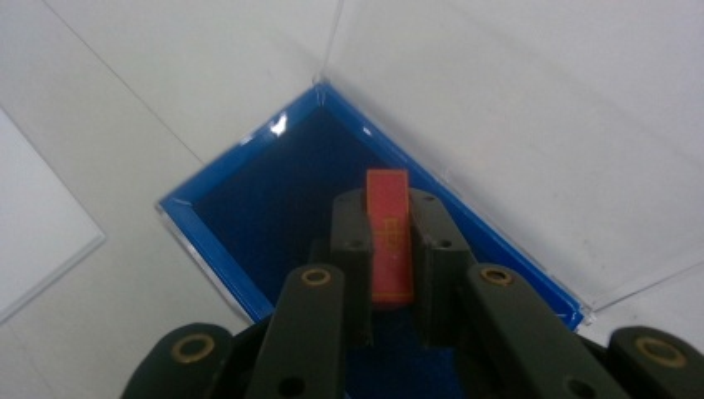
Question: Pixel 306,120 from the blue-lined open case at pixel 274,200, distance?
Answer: 0.037 m

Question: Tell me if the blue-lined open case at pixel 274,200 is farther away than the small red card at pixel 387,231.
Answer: Yes

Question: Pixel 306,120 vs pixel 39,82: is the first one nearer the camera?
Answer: Yes

